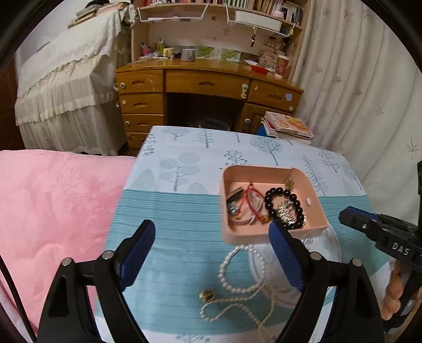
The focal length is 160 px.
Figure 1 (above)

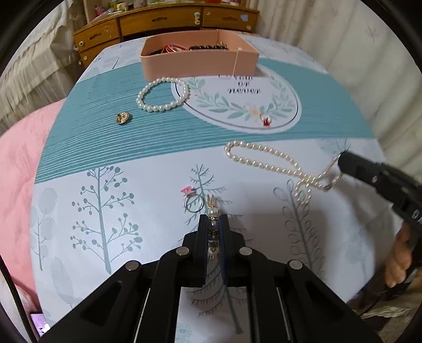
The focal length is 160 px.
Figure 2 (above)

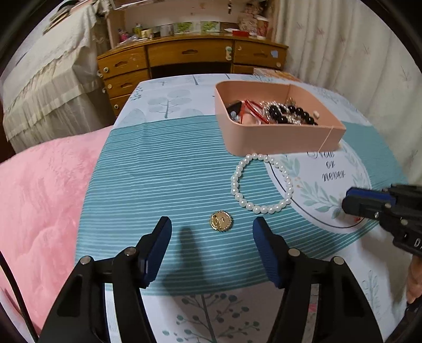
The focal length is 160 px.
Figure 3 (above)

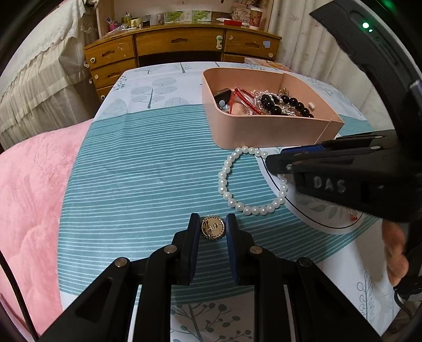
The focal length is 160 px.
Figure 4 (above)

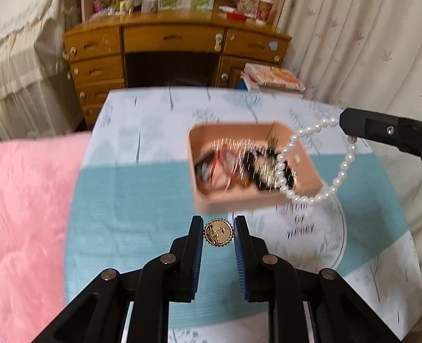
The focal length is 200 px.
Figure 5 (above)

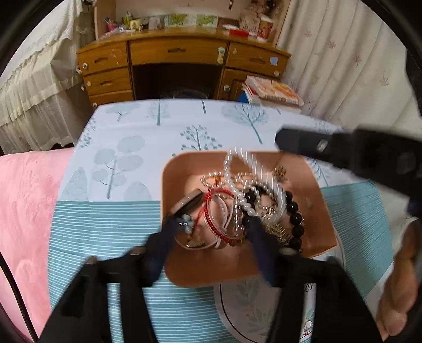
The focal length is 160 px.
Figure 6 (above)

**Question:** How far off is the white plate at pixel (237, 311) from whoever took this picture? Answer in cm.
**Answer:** 12.5 centimetres.

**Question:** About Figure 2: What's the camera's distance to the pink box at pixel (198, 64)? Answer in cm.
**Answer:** 19.4 centimetres.

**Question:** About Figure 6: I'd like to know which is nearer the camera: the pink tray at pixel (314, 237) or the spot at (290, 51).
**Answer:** The pink tray at pixel (314, 237).

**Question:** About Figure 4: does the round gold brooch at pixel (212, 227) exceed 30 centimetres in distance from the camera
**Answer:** Nope.

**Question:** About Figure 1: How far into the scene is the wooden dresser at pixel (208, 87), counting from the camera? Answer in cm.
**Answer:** 83.2 centimetres.

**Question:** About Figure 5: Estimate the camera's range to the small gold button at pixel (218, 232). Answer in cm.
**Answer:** 12.2 centimetres.

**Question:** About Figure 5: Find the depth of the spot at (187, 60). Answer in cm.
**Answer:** 112.2 centimetres.

